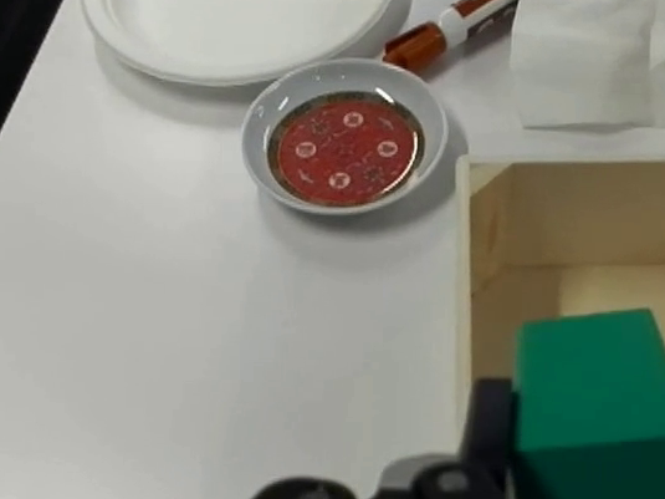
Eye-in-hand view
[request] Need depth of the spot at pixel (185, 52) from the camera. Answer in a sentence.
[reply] From the viewpoint of this photo, the spot at pixel (185, 52) is 44.3 centimeters away.
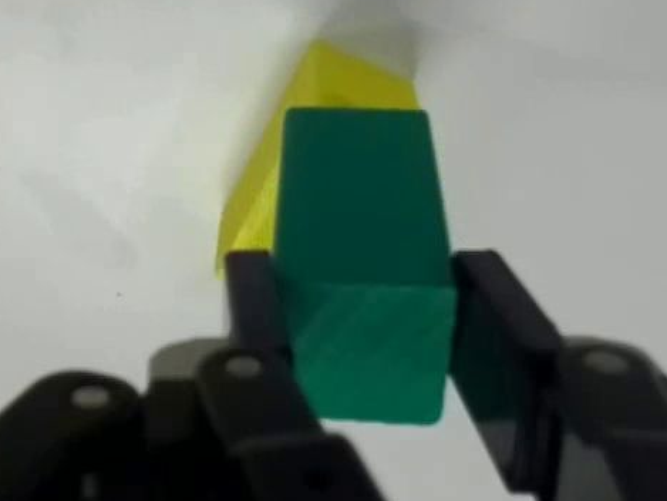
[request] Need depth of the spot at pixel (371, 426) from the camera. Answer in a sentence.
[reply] From the viewpoint of this photo, the spot at pixel (371, 426) is 33.1 centimeters away.
